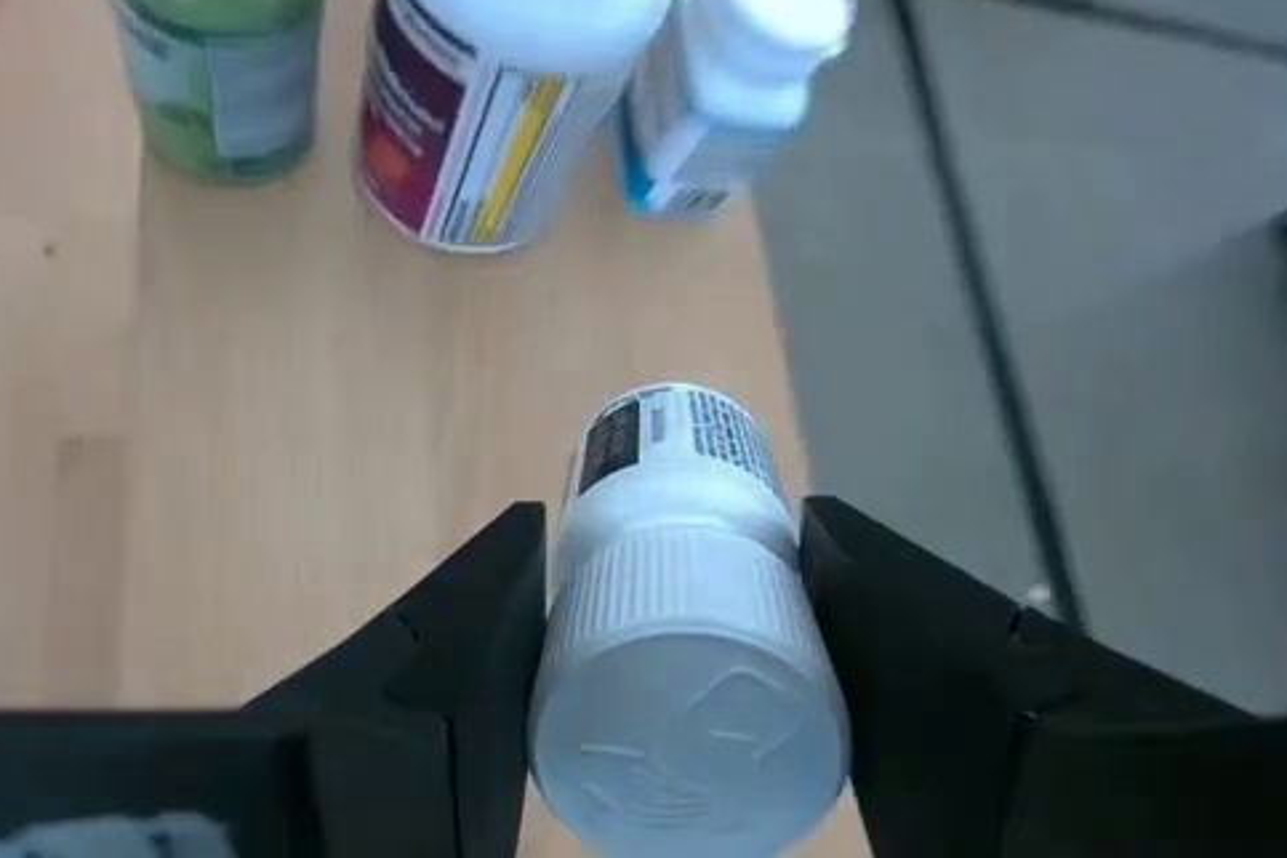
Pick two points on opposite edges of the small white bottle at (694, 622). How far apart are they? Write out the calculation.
Physical span ≈ 2.7 cm
Opposite edges: (547, 622), (816, 622)
Span in the image = 816 − 547 = 269 px
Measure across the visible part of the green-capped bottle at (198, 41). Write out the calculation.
Physical span ≈ 4.5 cm
Opposite edges: (118, 41), (318, 41)
Span in the image = 318 − 118 = 200 px
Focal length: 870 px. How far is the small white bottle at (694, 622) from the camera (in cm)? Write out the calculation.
Distance = focal length × physical span ÷ span in the image = 870 × 2.7 ÷ 269 = 8.7 cm
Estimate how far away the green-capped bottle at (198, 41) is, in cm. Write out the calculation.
Distance = focal length × physical span ÷ span in the image = 870 × 4.5 ÷ 200 = 19.6 cm
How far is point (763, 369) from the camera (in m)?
0.283
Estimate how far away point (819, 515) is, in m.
0.099
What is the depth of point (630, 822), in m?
0.086
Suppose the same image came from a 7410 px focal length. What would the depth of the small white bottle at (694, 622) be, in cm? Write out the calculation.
Distance = focal length × physical span ÷ span in the image = 7410 × 2.7 ÷ 269 = 74.4 cm
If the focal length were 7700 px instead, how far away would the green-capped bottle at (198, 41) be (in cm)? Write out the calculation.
Distance = focal length × physical span ÷ span in the image = 7700 × 4.5 ÷ 200 = 173.2 cm
